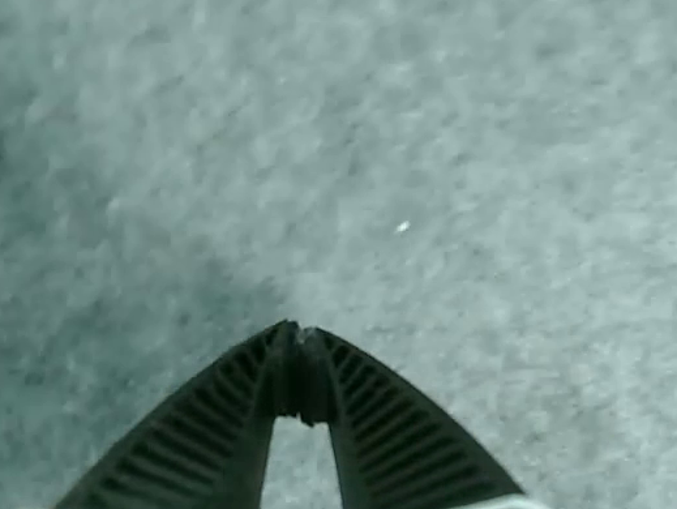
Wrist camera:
What's the depth of the spot at pixel column 258, row 370 in this frame?
1) 8 in 2) 4 in 3) 16 in 4) 2 in
Answer: 2)
At what distance from the camera does the spot at pixel column 621, row 161 appear?
1) 5 in 2) 3 in 3) 4 in
Answer: 1)
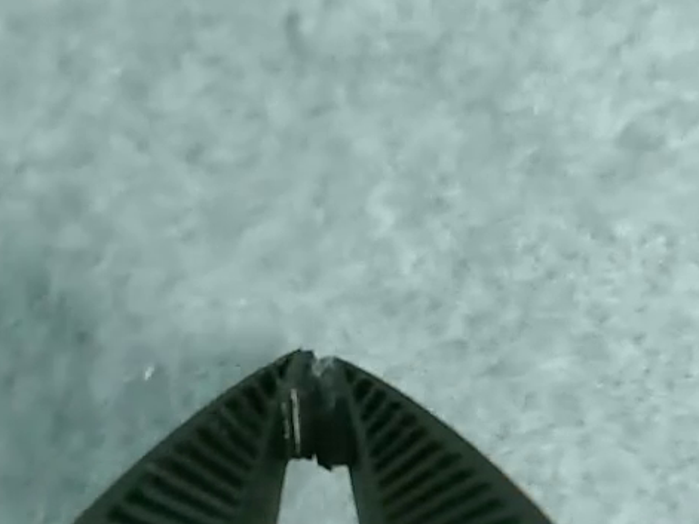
What's the depth of the spot at pixel column 505, row 300 in this frame?
1) 6 in 2) 12 in
Answer: 1)
At what distance from the camera does the spot at pixel column 140, row 52 appear?
1) 4 in 2) 10 in 3) 2 in 4) 6 in
Answer: 4)
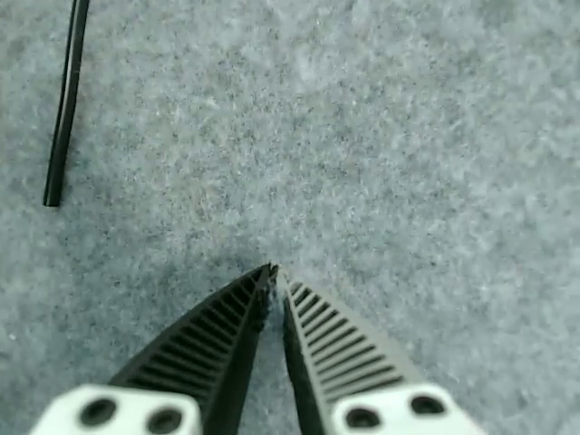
What's the depth of the spot at pixel column 304, row 307 in this frame?
1) 4 in 2) 16 in 3) 33 in 4) 8 in
Answer: 1)
At what distance from the camera does the spot at pixel column 148, row 374 appear?
1) 3 in 2) 7 in 3) 2 in 4) 1 in
Answer: 1)
